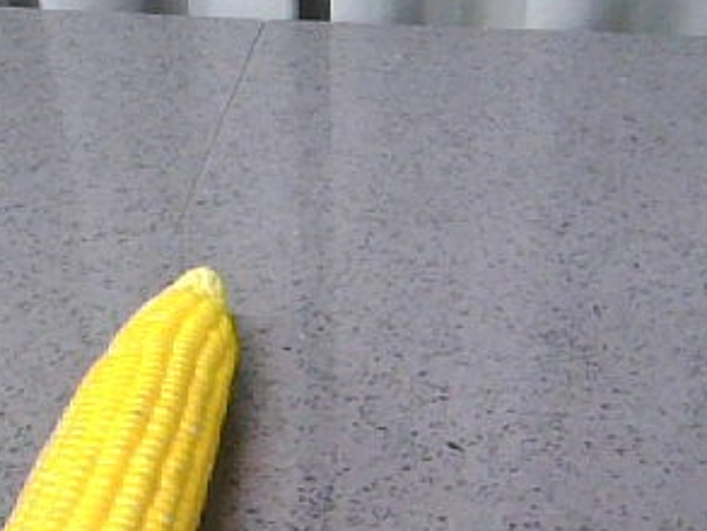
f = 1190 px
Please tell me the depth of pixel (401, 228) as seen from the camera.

Around 50.7 centimeters

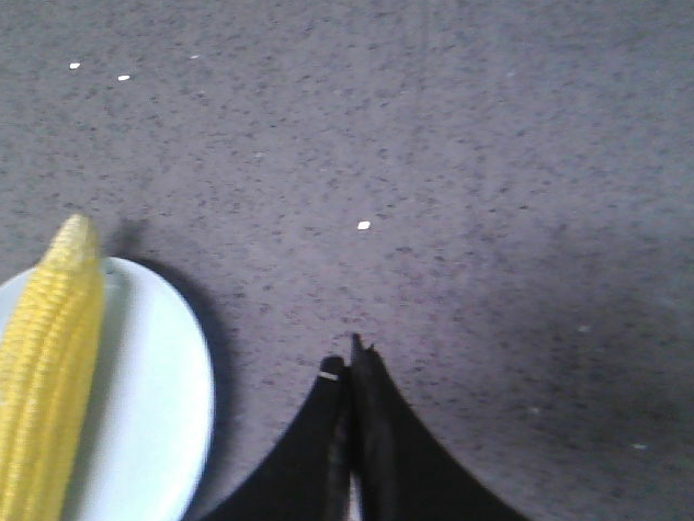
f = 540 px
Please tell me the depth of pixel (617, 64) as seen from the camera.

Around 29.2 centimeters

